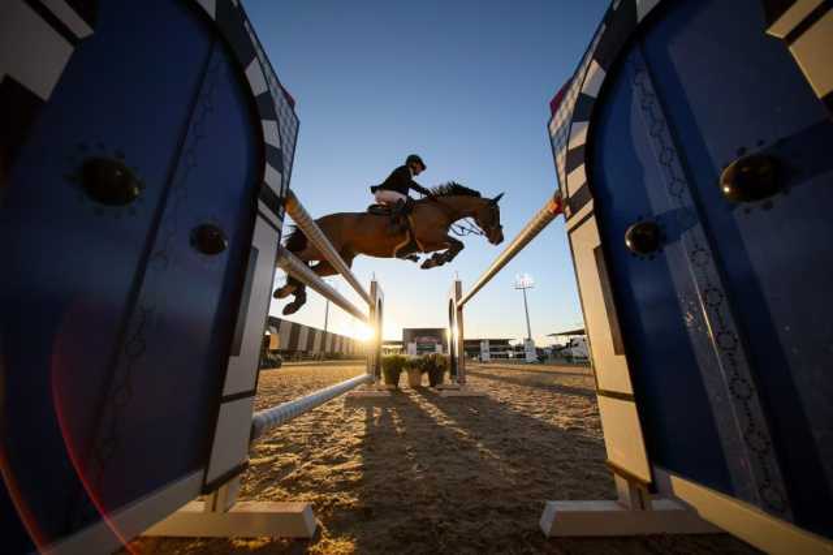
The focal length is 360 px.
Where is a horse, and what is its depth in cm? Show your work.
Position in the image: (396, 241)
Edges: (273, 293), (497, 207)
Apparent size = √((497 - 273)² + (293 - 207)²) = 240 px
Real size ≈ 248.2 cm
Distance from the camera = focal length · real size / apparent size = 360 · 248.2 / 240 = 372.3 cm
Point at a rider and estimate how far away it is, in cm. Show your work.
Position in the image: (401, 188)
Edges: (391, 222), (419, 158)
Apparent size = √((419 - 391)² + (222 - 158)²) = 70 px
Real size ≈ 77.2 cm
Distance from the camera = focal length · real size / apparent size = 360 · 77.2 / 70 = 397.0 cm
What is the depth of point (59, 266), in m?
0.822
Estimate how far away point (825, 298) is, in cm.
81.1
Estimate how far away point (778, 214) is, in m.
0.850
